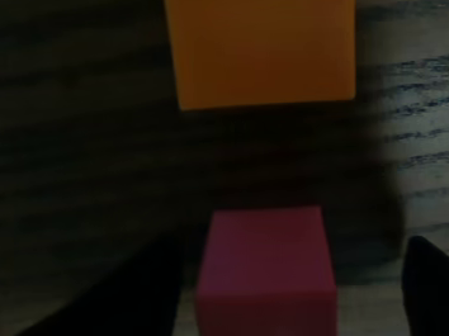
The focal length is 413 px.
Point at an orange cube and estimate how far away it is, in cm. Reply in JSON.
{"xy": [258, 7], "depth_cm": 5.4}
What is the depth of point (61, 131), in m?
0.088
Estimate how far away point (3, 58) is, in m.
0.082
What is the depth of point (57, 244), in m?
0.098
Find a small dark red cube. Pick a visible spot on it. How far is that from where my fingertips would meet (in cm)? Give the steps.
Where the fingertips would meet: at (287, 260), depth: about 9.6 cm
Small dark red cube: at (268, 268), depth: about 7.8 cm
Forward = object depth - fingertip depth = 7.8 - 9.6 = -1.8 cm
Right of the fingertips: about -0.4 cm
Down from the fingertips: about -0.5 cm
Distance = sqrt(forward^2 + right^2 + down^2) = sqrt((-1.8)^2 + (-0.4)^2 + (-0.5)^2) = 1.9 cm
